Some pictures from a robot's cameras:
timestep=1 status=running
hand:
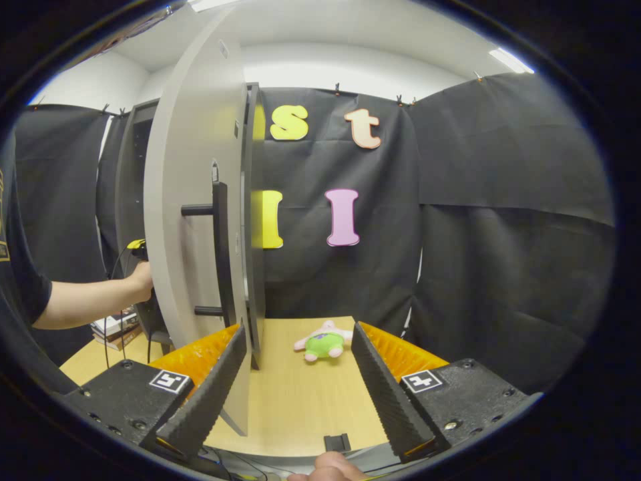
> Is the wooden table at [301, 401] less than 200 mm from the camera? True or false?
false
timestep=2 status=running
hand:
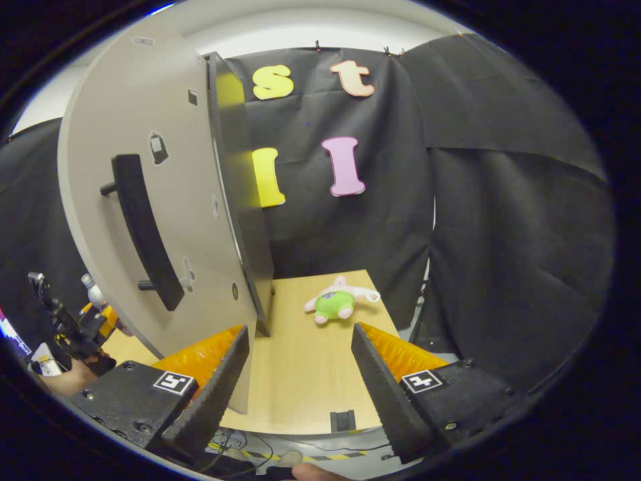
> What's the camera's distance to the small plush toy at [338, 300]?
649 mm
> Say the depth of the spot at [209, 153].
351 mm
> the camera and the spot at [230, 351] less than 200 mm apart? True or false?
true
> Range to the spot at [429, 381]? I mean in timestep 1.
64 mm
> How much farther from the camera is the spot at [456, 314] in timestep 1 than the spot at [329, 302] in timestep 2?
222 mm
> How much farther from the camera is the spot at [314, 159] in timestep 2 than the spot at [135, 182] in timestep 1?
541 mm
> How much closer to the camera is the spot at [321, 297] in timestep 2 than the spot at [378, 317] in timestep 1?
513 mm
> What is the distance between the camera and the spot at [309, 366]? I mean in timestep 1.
574 mm
